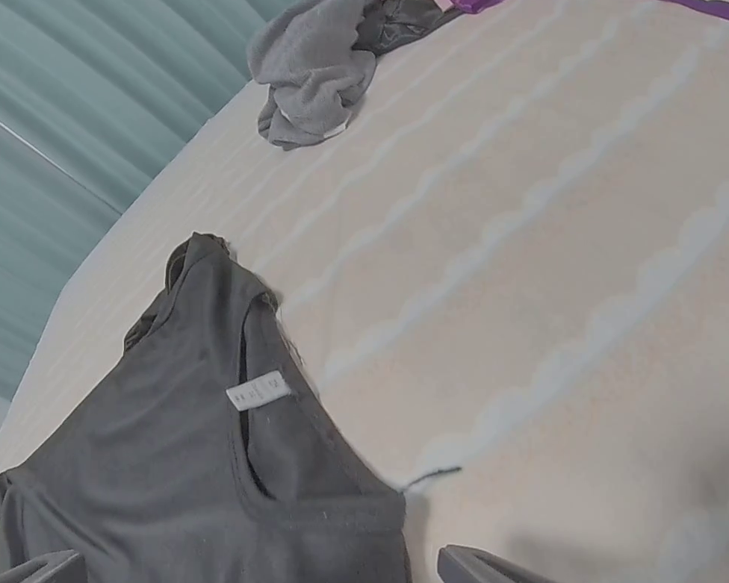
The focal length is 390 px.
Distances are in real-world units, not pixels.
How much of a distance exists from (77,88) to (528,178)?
169.5 centimetres

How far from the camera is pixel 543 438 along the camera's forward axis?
13.2 cm

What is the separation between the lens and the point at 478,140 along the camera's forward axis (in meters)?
0.263

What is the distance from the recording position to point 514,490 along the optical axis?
0.125 metres

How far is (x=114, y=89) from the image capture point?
4.117ft

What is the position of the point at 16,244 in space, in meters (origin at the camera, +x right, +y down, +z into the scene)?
(-1.612, -0.308, 1.377)

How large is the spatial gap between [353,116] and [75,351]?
1.931 ft

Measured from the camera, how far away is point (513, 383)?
0.497 feet

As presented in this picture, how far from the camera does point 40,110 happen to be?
3.793 ft

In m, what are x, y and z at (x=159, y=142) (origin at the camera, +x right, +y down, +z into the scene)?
(-0.807, -0.653, 1.438)

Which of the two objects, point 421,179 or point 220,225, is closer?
point 421,179

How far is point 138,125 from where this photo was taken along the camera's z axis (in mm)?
1362

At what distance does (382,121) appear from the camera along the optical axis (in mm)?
362

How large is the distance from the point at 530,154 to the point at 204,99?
5.076 feet

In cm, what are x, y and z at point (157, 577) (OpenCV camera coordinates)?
(-11.1, 16.3, 16.1)

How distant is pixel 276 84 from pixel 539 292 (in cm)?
38.6

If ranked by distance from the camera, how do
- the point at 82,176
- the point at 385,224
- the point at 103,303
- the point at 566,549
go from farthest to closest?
the point at 82,176
the point at 103,303
the point at 385,224
the point at 566,549

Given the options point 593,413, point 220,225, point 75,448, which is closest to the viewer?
point 593,413

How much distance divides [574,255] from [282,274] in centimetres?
19.7

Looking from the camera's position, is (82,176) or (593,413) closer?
(593,413)

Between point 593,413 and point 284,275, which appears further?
point 284,275

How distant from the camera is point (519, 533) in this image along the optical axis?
114mm

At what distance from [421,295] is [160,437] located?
0.212 metres
